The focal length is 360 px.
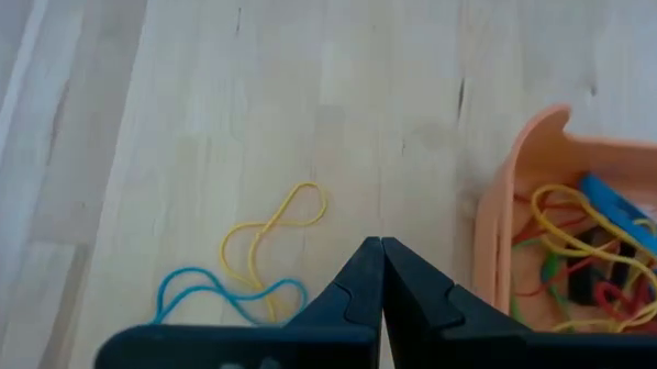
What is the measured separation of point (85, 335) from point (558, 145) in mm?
304

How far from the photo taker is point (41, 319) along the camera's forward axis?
0.757ft

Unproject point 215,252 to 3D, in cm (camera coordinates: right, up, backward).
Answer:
(-7.3, -4.4, -23.2)

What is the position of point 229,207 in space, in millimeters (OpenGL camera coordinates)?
(-66, -15, -238)

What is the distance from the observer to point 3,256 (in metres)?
0.242

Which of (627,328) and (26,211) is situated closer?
(627,328)

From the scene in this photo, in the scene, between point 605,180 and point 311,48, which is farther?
point 311,48

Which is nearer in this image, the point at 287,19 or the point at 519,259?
the point at 519,259

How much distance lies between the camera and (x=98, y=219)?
0.797 feet

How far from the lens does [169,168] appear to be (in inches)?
9.72

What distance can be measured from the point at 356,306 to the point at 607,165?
206mm

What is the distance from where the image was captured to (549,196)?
0.219 meters

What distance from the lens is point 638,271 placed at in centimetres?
17.8

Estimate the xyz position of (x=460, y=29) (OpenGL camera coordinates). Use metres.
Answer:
(0.095, 0.111, -0.254)

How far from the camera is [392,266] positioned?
3.30 inches

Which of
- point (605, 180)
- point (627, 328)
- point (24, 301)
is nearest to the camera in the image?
point (627, 328)

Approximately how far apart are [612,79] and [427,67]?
0.408 feet

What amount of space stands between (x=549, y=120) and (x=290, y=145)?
152 millimetres

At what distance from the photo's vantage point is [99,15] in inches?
11.00

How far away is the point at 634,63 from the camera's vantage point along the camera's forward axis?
0.238 metres

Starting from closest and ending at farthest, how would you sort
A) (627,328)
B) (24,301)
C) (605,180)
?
(627,328)
(605,180)
(24,301)

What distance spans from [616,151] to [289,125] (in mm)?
192

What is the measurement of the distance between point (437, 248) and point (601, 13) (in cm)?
20.6
